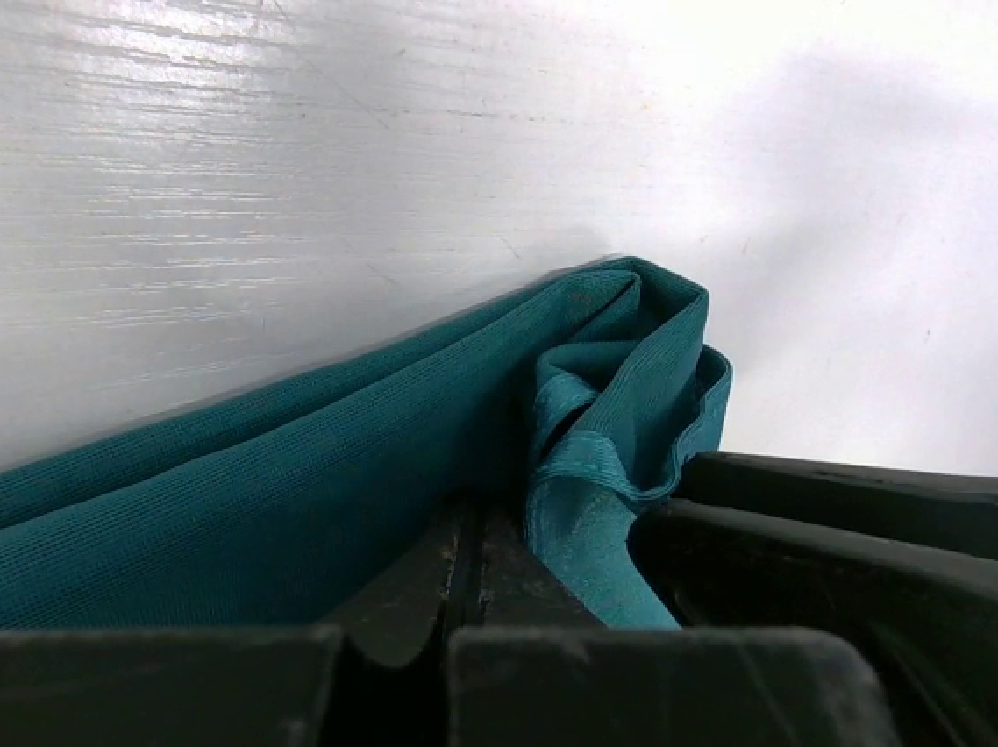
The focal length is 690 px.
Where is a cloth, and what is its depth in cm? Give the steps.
Pixel: (567, 395)
Edges: (71, 451), (718, 441)
Size in the image = sqrt((718 - 71)^2 + (451 - 441)^2) = 647 px
True size ≈ 11.8 cm
Distance = focal length * true size / size in the image = 690 * 11.8 / 647 = 12.6 cm
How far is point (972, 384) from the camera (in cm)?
38.0
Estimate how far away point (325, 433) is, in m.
0.117
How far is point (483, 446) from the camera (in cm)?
14.3
